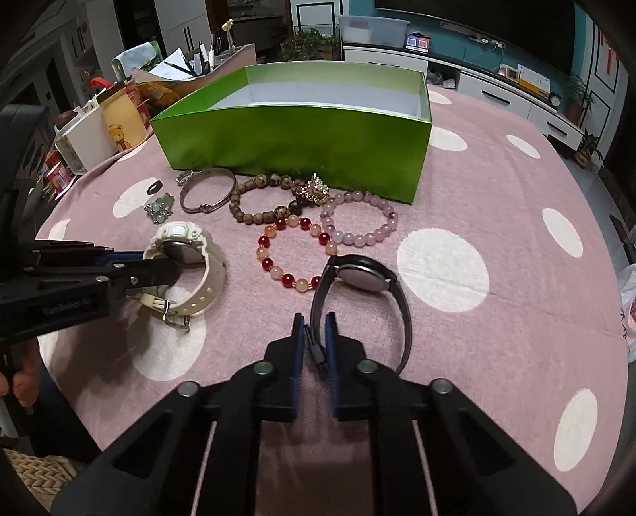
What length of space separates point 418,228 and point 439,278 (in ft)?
0.145

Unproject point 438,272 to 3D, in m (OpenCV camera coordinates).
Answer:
(0.084, 0.010, 0.150)

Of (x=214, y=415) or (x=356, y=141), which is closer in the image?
(x=214, y=415)

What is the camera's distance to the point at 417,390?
69 mm

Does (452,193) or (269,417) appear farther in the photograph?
(452,193)

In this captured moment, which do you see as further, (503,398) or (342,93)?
(342,93)

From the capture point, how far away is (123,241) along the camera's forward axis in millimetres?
190

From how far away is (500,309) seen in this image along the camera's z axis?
12.9 cm

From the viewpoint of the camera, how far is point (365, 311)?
0.457 ft

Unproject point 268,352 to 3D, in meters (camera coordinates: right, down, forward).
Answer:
(-0.019, 0.038, 0.092)

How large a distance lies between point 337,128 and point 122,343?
8.75 inches

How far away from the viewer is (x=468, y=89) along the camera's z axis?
1.142 m

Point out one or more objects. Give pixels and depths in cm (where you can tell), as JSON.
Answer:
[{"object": "red-and-peach bead bracelet", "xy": [294, 254]}, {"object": "pink dotted tabletop", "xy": [497, 198], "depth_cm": 18.9}, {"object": "black watch", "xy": [359, 278], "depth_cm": 13.2}]

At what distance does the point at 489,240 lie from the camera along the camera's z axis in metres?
0.162

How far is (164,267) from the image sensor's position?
0.476ft

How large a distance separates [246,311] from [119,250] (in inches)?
6.31

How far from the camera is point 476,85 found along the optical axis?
1.084 m

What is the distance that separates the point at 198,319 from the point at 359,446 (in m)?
0.122
